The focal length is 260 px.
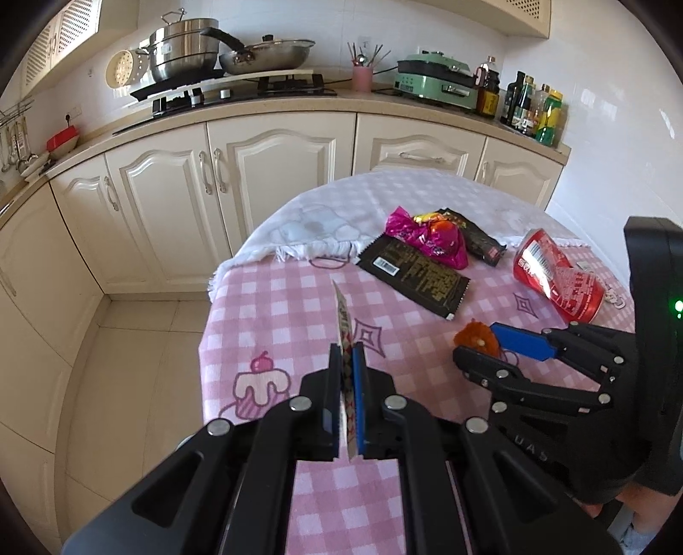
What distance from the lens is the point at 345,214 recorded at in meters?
0.28

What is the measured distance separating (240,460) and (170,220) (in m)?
0.91

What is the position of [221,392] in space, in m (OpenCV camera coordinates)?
(-0.075, 0.066, 0.138)

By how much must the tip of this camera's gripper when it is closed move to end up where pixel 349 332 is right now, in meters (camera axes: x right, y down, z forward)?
(0.003, -0.008, 0.016)

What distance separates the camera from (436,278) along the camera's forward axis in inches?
8.25

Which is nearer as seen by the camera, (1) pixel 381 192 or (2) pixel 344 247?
(2) pixel 344 247

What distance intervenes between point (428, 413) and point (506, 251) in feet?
0.86

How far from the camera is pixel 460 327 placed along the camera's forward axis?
186 millimetres

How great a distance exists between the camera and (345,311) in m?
0.15

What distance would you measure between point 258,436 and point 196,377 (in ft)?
3.15

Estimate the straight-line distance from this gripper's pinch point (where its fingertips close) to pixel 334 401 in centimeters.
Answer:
5.0

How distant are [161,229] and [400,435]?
38.43 inches

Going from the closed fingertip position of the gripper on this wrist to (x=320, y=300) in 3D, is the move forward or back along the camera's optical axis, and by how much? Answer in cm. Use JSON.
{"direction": "forward", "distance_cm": 6.5}

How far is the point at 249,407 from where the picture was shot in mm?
135

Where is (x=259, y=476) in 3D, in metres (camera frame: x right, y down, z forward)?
(-0.020, 0.046, 0.048)

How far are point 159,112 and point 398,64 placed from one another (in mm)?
922

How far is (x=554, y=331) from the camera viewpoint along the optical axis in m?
0.13

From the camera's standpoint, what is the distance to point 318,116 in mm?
571

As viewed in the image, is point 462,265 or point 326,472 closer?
point 326,472

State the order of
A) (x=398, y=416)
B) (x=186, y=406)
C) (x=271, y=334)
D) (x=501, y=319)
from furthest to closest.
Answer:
(x=186, y=406) → (x=501, y=319) → (x=271, y=334) → (x=398, y=416)

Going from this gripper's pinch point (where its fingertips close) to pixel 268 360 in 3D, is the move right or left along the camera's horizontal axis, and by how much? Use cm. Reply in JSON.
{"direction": "left", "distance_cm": 4.7}

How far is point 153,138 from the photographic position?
51.9 cm

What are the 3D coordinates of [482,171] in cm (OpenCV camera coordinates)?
(44.8, -36.8, 70.6)

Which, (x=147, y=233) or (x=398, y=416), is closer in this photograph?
(x=398, y=416)

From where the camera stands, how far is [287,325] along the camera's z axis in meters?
0.18

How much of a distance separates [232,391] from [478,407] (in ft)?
0.51

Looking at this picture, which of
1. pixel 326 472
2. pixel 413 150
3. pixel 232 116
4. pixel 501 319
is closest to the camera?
pixel 326 472
